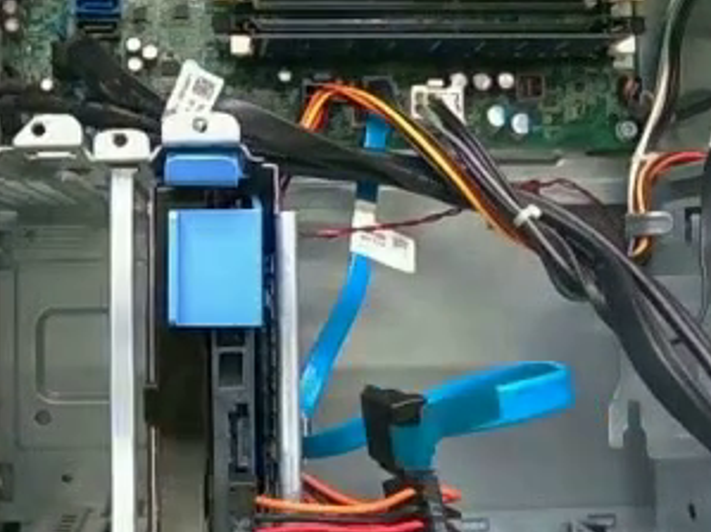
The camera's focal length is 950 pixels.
Please tell me the depth of the disk @ 210,262 as seen from the camera.
A. 20.9 centimeters B. 13.5 centimeters C. 32.4 centimeters
A

Please tell me the depth of point 384,257 as seen from the camera.
A. 31.1 centimeters B. 16.3 centimeters
A

Please tell me the depth of the red-and-yellow power lead @ 353,507 as seen from the camera.
A. 56.8 centimeters B. 22.1 centimeters C. 35.4 centimeters D. 91.1 centimeters
B

Please tell me the depth of point 552,452 as seen from the camera.
A. 38.6 centimeters B. 74.5 centimeters
A

